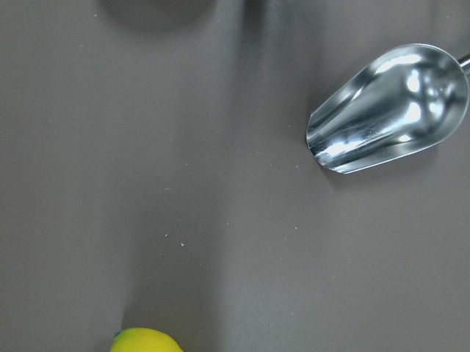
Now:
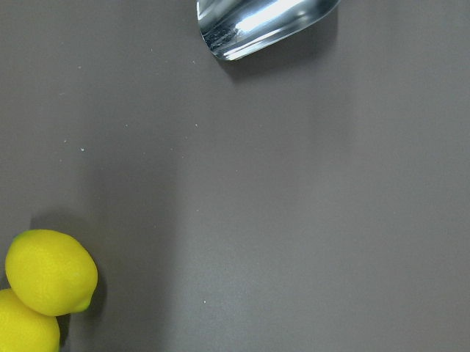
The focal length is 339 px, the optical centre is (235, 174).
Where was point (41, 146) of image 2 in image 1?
[142, 238]
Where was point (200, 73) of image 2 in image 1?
[303, 178]
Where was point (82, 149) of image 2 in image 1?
[182, 244]
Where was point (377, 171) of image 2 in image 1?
out of view
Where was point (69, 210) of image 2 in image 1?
[164, 303]
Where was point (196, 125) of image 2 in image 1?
[296, 227]
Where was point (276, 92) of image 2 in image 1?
[376, 201]
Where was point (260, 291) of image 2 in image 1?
out of view
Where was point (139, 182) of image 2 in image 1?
[236, 281]
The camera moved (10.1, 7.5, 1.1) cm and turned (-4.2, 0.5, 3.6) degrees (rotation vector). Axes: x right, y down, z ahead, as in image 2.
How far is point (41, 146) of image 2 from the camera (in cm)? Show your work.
In image 1: (142, 238)
Lens distortion: small
With the camera's turn undone = (142, 238) rotated by (4.2, -0.5, -3.6) degrees = (143, 218)
Shift in x = 143 - 41 = 102 px
Pixels from centre = 143 - 235 = -92 px
Depth = (focal length * move right - pixels from centre * move ahead) / shift = (339 * 10.1 - (-92) * 1.1) / 102 = (3423.9 - (-101.2)) / 102 = 3525.1 / 102 = 34.6 cm
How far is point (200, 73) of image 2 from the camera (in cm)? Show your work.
In image 1: (303, 178)
Lens distortion: small
With the camera's turn undone = (303, 178) rotated by (4.2, -0.5, -3.6) degrees = (299, 149)
Shift in x = 299 - 200 = 99 px
Pixels from centre = 299 - 235 = 64 px
Depth = (focal length * move right - pixels from centre * move ahead) / shift = (339 * 10.1 - 64 * 1.1) / 99 = (3423.9 - 70.4) / 99 = 3353.5 / 99 = 33.9 cm
